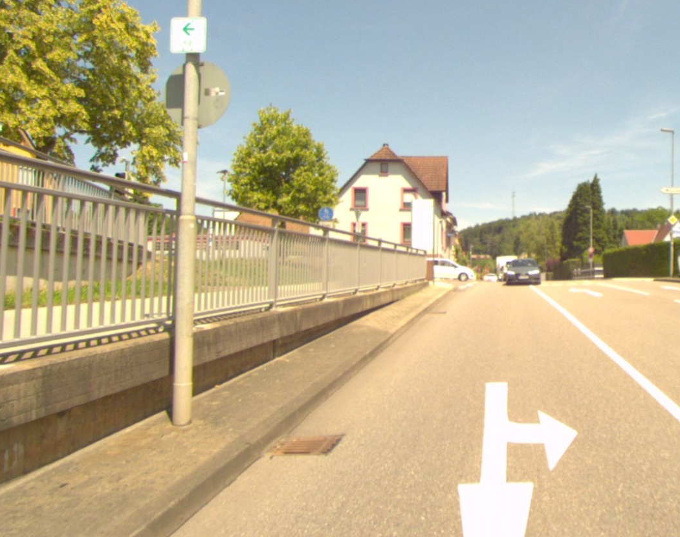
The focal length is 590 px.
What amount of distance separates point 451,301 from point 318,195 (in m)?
11.7

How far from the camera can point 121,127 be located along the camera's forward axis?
17.9 m

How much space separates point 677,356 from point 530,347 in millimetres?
2556

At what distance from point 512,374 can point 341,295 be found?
481cm

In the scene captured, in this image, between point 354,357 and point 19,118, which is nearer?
point 354,357

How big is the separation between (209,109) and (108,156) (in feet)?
47.2

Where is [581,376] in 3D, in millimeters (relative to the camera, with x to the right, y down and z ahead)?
(3148, 1430, 7208)

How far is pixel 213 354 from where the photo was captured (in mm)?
6553

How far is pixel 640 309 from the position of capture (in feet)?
46.6

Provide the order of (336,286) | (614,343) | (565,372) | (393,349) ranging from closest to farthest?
1. (565,372)
2. (614,343)
3. (393,349)
4. (336,286)

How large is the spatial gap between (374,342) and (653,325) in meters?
5.89

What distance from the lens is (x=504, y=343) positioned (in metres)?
10.2

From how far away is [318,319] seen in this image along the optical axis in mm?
9826

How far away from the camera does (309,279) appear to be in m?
10.00

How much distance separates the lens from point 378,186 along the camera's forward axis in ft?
158

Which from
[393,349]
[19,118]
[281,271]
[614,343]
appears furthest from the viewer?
[19,118]

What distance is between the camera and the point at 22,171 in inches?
435

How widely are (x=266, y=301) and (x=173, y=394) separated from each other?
3.17 metres

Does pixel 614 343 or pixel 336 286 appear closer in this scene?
pixel 614 343

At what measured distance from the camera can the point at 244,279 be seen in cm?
765

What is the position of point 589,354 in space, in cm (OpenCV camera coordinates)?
(388, 137, 860)

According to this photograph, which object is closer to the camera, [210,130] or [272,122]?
[210,130]

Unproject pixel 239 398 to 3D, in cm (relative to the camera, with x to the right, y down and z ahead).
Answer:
(-98, 138, 681)
